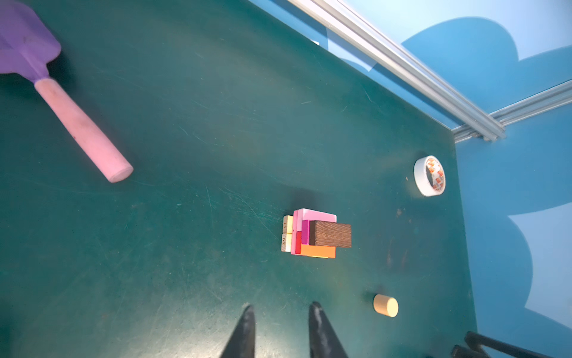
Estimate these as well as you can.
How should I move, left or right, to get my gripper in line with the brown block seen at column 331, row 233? right
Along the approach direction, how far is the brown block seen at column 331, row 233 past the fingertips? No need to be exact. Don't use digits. fourteen centimetres
